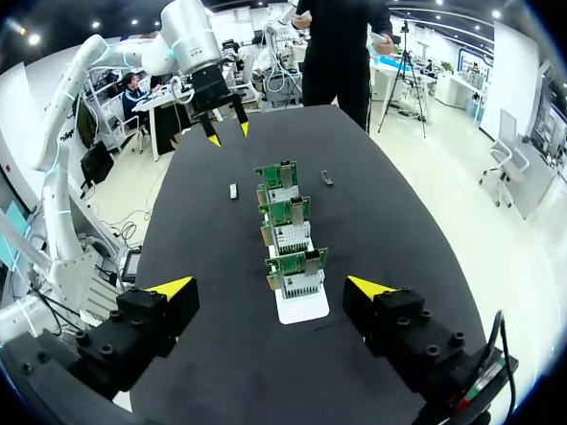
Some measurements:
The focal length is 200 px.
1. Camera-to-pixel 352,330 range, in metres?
Maybe 0.262 m.
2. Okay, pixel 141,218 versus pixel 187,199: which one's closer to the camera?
Pixel 187,199 is closest.
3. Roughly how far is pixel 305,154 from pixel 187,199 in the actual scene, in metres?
Around 0.341 m, point to point.
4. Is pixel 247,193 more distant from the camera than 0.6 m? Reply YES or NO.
NO
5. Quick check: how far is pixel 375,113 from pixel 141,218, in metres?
roughly 3.075 m
